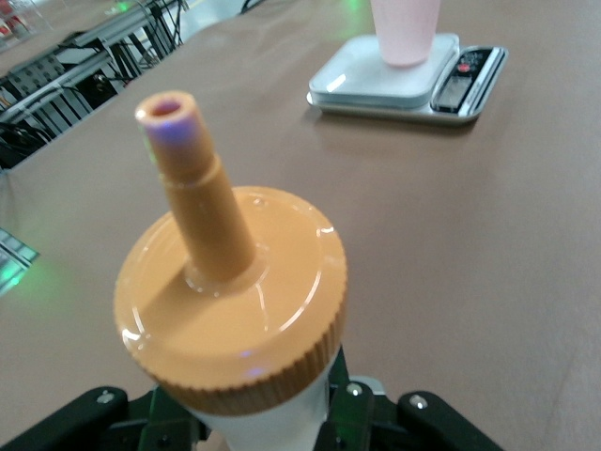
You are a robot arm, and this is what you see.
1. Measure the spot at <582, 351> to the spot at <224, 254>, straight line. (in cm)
That's roughly 23.2 centimetres.
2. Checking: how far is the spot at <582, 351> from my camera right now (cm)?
Around 21.1 centimetres.
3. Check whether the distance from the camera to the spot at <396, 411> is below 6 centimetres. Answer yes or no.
No
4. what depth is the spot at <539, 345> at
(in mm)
Maybe 219 millimetres.
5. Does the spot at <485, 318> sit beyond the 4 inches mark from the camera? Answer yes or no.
Yes
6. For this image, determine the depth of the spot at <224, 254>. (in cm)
The spot at <224, 254> sits about 8.2 centimetres away.
